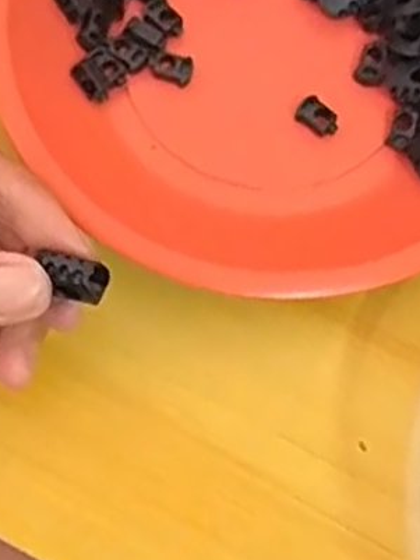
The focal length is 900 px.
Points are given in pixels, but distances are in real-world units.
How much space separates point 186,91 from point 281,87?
0.113ft

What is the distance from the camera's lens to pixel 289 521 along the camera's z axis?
0.30m

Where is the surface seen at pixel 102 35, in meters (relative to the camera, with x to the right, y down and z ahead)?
(-0.039, -0.088, 0.327)

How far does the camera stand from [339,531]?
0.977 feet

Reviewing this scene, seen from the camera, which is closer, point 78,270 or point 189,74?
point 78,270

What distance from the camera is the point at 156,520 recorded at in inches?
11.63

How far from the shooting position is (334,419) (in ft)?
1.01

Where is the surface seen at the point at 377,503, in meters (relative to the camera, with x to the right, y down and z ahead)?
(0.055, 0.074, 0.300)

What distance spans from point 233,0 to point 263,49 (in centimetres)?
2.2

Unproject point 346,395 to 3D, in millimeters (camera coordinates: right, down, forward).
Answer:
(46, 40, 310)

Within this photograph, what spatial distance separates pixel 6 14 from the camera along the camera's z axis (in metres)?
0.31

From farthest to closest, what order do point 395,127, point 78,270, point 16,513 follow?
1. point 395,127
2. point 16,513
3. point 78,270

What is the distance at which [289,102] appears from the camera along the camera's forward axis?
12.98 inches

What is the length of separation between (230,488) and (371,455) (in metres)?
0.05

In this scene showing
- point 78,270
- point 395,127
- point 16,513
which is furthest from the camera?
point 395,127

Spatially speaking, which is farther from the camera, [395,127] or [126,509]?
[395,127]

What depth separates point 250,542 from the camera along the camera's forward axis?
29.7cm

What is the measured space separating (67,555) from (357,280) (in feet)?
0.43

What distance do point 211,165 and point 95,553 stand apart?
5.50 inches

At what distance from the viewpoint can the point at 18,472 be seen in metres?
0.29

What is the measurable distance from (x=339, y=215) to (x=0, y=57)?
12.8cm

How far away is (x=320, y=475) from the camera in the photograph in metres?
0.30

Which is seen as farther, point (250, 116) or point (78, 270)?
point (250, 116)
